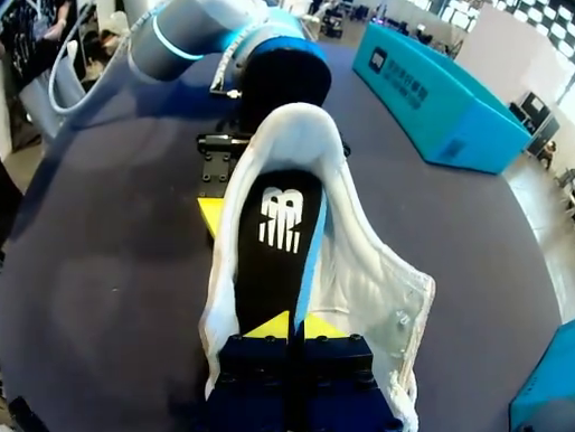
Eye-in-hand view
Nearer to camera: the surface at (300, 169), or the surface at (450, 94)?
The surface at (300, 169) is the nearer one.
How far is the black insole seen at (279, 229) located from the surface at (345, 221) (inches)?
Estimated: 1.4 in.
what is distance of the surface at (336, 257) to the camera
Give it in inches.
It's roughly 5.3 in from the lens.
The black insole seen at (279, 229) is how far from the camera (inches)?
The camera is 5.0 in from the black insole seen at (279, 229).
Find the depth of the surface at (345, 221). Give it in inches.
The depth is 5.0 in.
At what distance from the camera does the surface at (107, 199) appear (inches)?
I'd say 8.0 in.
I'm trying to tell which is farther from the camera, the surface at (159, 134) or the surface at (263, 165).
It's the surface at (159, 134).
